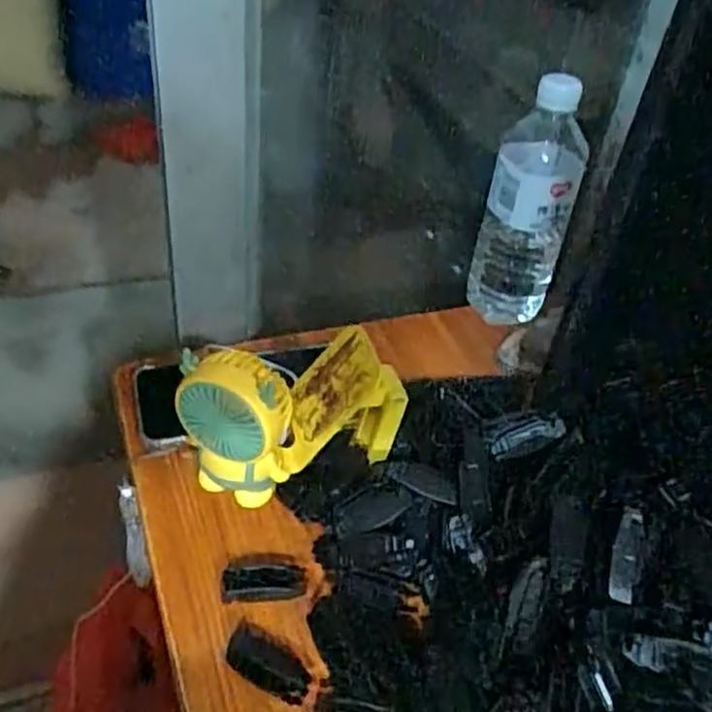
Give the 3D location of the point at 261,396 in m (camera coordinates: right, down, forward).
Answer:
(-0.054, 0.023, 0.411)

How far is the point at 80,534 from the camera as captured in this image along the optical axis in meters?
1.16

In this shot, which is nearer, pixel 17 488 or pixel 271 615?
pixel 271 615

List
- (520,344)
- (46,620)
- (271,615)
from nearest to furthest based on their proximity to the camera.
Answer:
1. (271,615)
2. (520,344)
3. (46,620)

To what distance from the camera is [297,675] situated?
392 millimetres

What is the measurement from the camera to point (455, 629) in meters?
0.38

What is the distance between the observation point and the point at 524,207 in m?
0.58

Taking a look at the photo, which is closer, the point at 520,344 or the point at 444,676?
the point at 444,676

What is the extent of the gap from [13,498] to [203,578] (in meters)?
0.91

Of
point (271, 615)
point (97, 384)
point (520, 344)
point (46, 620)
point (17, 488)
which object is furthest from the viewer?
point (97, 384)

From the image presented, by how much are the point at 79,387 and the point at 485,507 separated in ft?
3.78

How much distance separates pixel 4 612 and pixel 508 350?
83.6 centimetres

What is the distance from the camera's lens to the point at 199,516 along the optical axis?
0.47 meters

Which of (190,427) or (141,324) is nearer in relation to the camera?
(190,427)

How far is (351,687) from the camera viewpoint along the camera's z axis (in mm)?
382

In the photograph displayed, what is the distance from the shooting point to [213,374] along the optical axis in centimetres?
41.8

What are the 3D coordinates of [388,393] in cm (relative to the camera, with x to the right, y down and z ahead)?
(2.0, 2.3, 45.1)

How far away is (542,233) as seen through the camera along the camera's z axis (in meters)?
0.60

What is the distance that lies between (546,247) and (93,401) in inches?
40.14

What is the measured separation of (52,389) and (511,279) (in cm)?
107.2

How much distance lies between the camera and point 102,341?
1439mm

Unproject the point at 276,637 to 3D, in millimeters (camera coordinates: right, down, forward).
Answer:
(-44, 158, 405)

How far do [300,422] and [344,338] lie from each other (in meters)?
0.06
